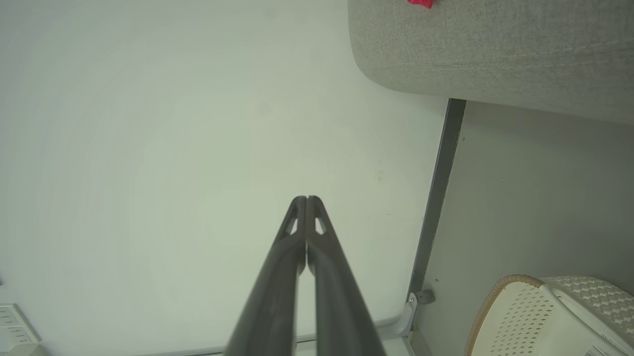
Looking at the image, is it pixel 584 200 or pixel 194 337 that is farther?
pixel 194 337

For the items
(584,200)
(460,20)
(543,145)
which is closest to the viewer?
(460,20)

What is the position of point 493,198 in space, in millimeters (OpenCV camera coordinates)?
(404, 3, 556)

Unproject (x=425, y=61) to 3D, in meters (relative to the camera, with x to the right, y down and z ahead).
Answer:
(0.106, -0.135, 0.238)

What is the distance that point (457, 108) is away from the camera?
0.60m

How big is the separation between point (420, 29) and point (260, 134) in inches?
16.39

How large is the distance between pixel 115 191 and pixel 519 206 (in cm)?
90.5

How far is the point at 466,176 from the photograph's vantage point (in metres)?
0.63

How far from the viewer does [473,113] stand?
58.6 cm

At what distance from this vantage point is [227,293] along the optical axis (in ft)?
2.52

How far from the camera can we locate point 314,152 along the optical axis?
606mm

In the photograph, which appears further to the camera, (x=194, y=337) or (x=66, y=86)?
(x=194, y=337)

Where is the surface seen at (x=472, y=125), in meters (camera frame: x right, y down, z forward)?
(0.379, -0.175, 0.593)

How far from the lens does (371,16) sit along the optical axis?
0.30m

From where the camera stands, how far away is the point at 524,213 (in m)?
0.48

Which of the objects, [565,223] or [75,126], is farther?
[75,126]

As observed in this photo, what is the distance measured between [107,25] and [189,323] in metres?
0.83

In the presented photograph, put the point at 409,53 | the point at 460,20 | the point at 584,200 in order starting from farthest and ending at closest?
the point at 584,200 → the point at 409,53 → the point at 460,20

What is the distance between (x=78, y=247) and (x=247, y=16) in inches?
28.23

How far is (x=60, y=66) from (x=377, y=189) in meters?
0.75

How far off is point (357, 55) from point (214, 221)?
1.716ft

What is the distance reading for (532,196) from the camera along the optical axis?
0.46 meters

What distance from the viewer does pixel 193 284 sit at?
732 mm
